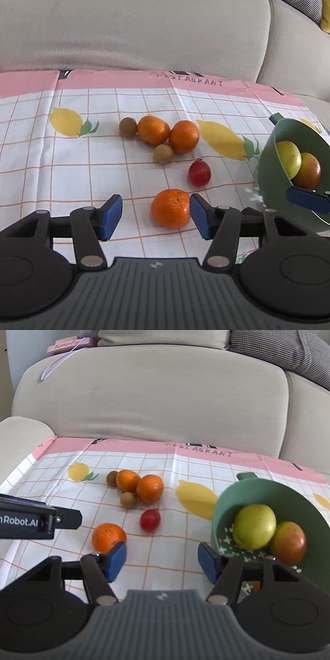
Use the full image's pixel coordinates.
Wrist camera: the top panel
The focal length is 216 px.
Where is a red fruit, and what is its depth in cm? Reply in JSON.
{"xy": [199, 173], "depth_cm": 27.7}
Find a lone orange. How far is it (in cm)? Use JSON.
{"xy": [170, 207], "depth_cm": 22.5}
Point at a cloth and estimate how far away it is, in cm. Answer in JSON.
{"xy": [10, 157], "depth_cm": 25.7}
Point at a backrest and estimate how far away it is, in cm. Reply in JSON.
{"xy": [97, 13], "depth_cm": 39.4}
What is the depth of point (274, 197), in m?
0.249
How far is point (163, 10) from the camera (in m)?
0.428
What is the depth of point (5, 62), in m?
0.395
